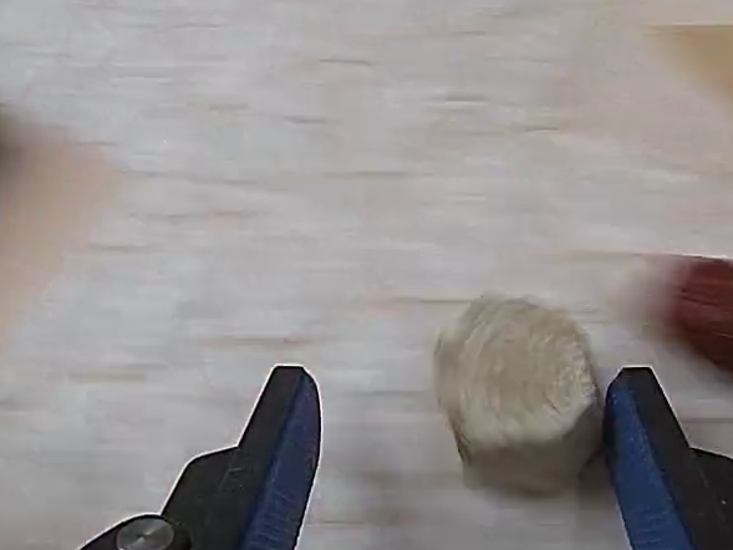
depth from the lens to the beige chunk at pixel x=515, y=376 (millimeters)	121
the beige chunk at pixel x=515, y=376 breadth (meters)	0.026
